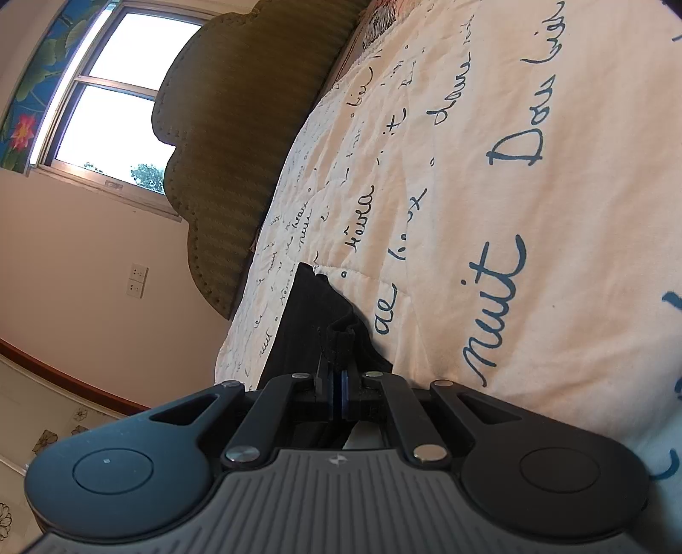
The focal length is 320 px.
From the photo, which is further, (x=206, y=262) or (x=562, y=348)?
(x=206, y=262)

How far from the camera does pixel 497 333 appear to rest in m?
0.09

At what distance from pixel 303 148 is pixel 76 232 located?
5.164 ft

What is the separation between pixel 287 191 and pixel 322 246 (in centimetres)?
35.4

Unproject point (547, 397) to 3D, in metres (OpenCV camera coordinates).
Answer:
(0.055, 0.029, 0.069)

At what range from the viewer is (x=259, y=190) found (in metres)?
1.48

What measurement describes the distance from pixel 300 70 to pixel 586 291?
1.76m

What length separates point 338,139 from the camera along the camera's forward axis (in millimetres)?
335

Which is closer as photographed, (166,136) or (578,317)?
(578,317)

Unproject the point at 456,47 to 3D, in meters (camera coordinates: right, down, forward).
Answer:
(0.069, -0.144, 0.141)

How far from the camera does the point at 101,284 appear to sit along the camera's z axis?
4.626 feet

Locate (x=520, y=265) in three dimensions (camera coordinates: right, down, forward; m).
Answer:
(0.053, -0.007, 0.084)

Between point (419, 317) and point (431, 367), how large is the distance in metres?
0.02

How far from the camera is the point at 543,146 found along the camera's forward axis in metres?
0.08

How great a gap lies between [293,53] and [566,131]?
1770 mm

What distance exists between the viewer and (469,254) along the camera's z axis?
0.10 meters

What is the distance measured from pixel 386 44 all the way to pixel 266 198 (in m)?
1.30

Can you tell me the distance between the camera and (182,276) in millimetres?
1522

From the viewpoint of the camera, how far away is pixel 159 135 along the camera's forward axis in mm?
1282

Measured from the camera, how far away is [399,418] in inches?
2.71

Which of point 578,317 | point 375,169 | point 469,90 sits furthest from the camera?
point 375,169

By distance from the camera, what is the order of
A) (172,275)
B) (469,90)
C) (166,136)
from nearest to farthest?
(469,90) → (166,136) → (172,275)

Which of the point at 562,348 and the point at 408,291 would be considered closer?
the point at 562,348
